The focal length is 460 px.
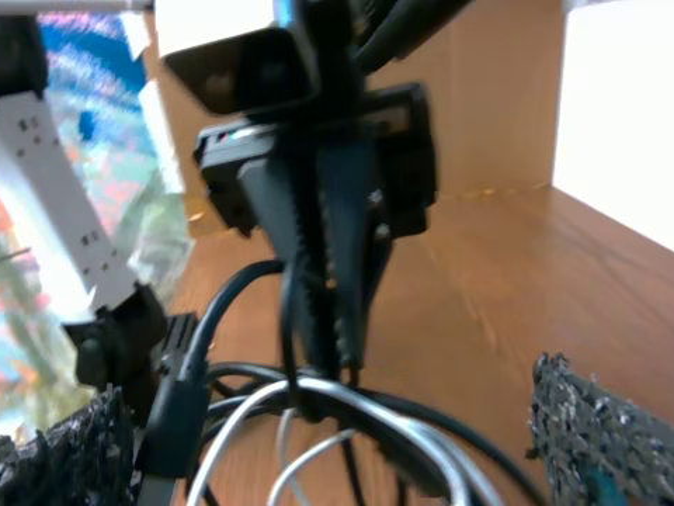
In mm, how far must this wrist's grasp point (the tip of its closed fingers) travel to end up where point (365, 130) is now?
117

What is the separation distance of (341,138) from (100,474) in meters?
0.135

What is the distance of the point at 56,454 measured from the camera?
0.226ft

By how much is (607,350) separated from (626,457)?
54.6 cm

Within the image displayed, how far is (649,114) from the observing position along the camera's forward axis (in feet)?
2.397

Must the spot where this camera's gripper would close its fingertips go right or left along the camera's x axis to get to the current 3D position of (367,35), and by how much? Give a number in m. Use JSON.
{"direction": "right", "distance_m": 0.020}

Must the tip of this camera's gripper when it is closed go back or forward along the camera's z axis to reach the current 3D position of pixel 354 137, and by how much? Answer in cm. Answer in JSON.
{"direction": "forward", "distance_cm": 8.0}

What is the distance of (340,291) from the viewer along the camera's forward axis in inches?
6.21

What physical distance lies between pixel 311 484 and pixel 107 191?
2.622 ft

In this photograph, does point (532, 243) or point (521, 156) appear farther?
point (521, 156)

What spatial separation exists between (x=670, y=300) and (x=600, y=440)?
0.667 m

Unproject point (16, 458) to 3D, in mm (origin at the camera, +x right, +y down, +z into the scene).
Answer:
(-47, 30, 64)

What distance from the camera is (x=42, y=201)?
0.363 meters

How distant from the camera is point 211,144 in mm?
191

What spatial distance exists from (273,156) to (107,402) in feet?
0.377

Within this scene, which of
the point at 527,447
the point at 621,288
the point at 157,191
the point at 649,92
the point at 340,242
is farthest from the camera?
the point at 157,191

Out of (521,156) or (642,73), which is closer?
(642,73)

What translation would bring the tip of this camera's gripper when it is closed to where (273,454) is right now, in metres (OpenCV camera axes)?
(-0.060, 0.168, 0.360)

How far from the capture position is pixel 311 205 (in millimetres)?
174

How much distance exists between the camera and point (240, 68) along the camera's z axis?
0.138 meters

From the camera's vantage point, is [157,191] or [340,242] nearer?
[340,242]

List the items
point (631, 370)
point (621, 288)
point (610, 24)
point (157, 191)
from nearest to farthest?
point (631, 370), point (621, 288), point (610, 24), point (157, 191)

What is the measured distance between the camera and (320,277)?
0.537ft

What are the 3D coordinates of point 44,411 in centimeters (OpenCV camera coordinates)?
(-82.3, 44.4, 123.1)

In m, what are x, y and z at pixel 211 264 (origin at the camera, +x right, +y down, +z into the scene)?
(-0.244, 0.023, 0.870)

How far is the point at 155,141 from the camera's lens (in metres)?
0.920

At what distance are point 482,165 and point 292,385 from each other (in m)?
0.948
